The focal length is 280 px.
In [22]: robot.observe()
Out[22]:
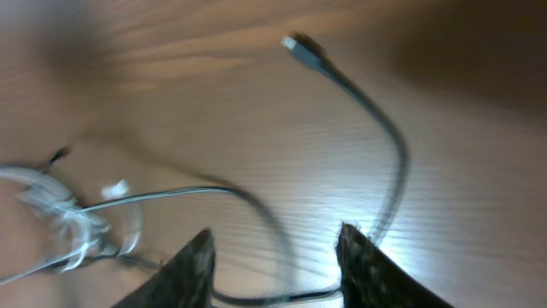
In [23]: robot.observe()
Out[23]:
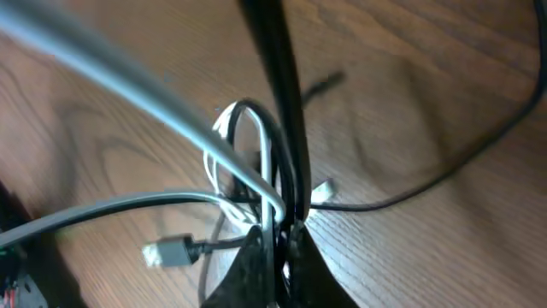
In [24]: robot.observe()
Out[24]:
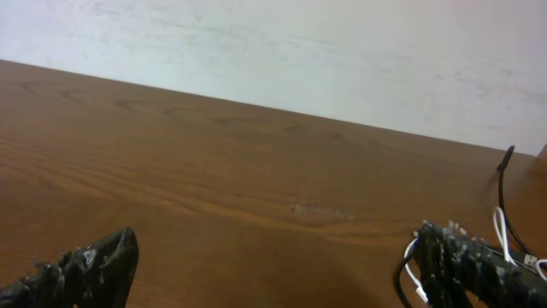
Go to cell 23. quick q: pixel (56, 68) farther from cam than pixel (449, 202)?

yes

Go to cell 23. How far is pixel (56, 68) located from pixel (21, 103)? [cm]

9.4 centimeters

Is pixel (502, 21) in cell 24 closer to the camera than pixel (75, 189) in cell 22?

no

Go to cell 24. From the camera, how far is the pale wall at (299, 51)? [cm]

55.5 centimeters

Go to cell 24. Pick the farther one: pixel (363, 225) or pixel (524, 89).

pixel (524, 89)

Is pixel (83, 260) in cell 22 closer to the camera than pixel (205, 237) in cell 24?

no

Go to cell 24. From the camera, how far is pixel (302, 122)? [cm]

58.0 centimeters

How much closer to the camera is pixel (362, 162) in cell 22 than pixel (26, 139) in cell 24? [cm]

21.5 centimeters

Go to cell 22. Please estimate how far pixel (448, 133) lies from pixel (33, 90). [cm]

47.7 centimeters

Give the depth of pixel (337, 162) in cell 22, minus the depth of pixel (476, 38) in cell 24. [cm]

-33.4 centimeters

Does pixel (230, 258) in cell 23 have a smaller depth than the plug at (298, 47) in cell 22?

no

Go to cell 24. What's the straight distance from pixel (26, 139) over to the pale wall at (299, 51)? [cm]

47.4 centimeters

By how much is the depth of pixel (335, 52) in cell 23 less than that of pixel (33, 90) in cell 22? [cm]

16.4 centimeters

